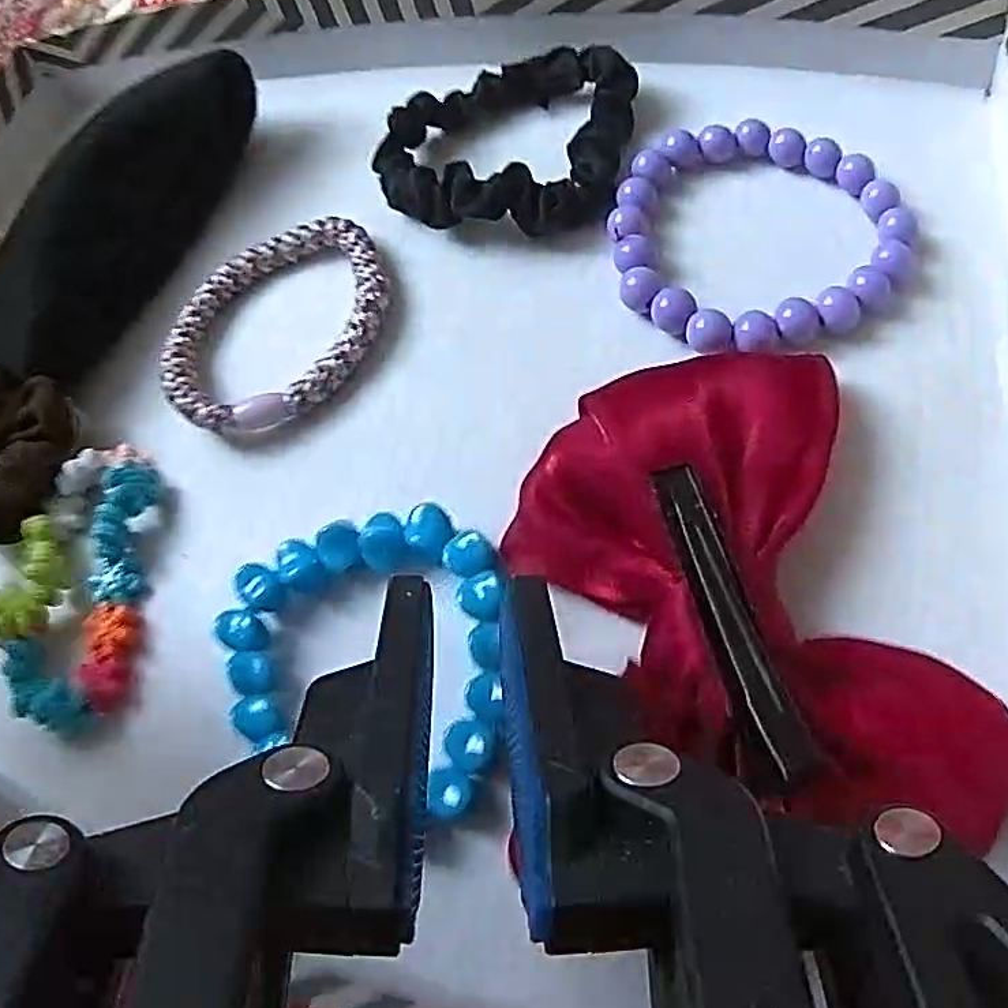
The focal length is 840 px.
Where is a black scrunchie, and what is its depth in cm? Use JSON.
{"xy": [453, 195], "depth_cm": 18.9}
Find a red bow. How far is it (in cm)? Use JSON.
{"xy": [907, 731], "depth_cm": 10.6}
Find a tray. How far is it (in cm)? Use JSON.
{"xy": [975, 528], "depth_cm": 12.9}
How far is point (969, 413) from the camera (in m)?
0.14
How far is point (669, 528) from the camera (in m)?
0.13
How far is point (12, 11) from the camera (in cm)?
37.8
